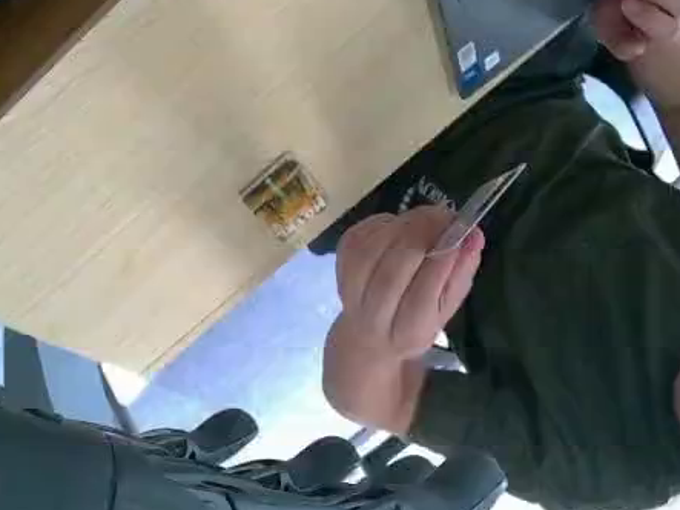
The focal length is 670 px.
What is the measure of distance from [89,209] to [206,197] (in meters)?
0.095

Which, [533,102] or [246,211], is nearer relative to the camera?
[246,211]

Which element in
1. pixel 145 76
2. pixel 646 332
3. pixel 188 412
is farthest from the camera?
pixel 188 412

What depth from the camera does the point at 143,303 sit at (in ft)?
1.846

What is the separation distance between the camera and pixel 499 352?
0.802 m

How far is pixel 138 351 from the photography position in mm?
598

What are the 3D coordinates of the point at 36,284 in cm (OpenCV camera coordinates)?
(-22.3, 2.2, 48.0)

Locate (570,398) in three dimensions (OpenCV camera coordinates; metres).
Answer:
(0.258, 0.162, 0.739)

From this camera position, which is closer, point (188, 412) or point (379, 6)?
point (379, 6)

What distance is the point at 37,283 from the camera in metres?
0.480

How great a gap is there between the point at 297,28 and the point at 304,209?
0.172 meters

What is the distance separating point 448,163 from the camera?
899mm

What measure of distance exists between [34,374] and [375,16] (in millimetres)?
1138

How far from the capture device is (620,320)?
74.1cm

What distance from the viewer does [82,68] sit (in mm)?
399

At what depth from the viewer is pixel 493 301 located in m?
0.826

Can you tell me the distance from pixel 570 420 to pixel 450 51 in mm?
422

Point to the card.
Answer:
[479, 206]
